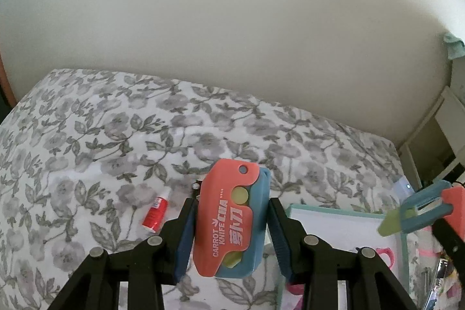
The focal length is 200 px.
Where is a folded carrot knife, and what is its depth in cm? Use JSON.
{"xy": [230, 221], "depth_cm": 10.5}
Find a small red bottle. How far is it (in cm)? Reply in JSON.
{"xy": [156, 215], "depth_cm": 26.1}
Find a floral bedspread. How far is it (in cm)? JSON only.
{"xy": [86, 157], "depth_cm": 31.5}
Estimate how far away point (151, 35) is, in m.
0.43
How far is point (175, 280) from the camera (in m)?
0.07
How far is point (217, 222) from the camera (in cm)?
10.4
